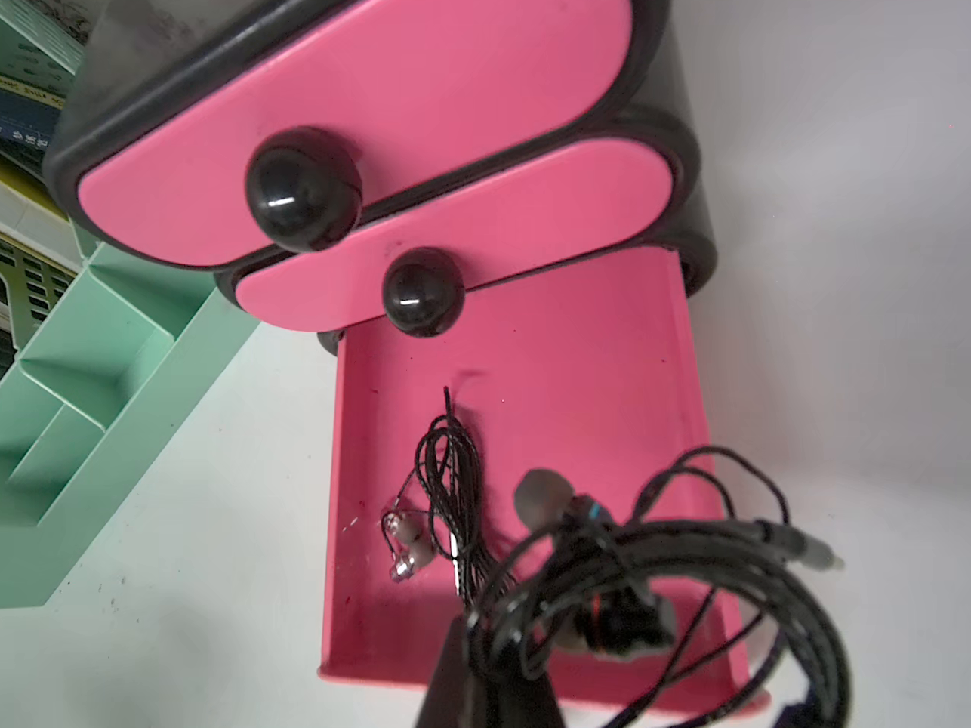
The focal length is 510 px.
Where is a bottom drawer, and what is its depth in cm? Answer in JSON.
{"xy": [561, 362], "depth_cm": 24.3}
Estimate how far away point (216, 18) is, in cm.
12.1
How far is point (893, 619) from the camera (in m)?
0.17
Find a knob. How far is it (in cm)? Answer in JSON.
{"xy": [304, 185], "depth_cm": 13.1}
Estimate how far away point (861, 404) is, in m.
0.19
